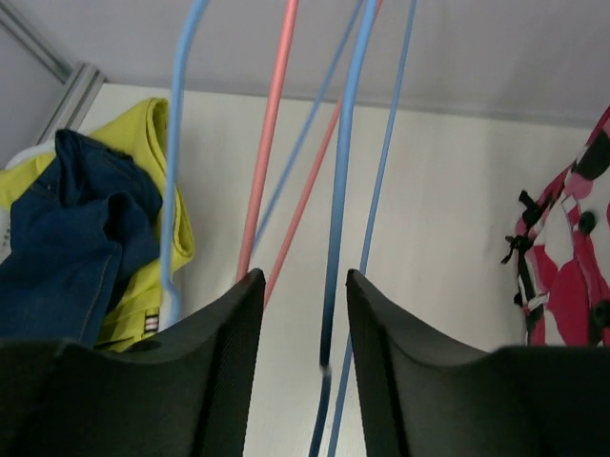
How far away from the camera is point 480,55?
483 millimetres

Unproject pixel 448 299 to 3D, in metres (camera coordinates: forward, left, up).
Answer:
(0.452, -0.169, -0.084)

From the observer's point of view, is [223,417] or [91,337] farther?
[91,337]

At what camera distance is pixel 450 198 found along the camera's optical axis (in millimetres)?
506

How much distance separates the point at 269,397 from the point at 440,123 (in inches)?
17.82

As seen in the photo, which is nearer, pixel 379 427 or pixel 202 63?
pixel 379 427

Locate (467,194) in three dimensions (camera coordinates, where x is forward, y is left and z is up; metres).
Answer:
(0.503, -0.214, 0.049)

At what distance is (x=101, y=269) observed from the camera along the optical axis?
1.273 feet

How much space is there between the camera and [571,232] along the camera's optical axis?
1.017 ft

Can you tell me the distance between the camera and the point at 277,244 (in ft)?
1.73

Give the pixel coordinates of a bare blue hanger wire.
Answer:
(335, 237)

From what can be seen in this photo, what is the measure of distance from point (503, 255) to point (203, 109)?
0.54 metres

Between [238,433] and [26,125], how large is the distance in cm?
84.4

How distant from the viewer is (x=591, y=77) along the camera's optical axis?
471mm

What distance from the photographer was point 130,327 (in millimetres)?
409

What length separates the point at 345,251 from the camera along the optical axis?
50.3cm

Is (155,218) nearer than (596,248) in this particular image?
No

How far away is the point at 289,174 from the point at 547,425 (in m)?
0.55
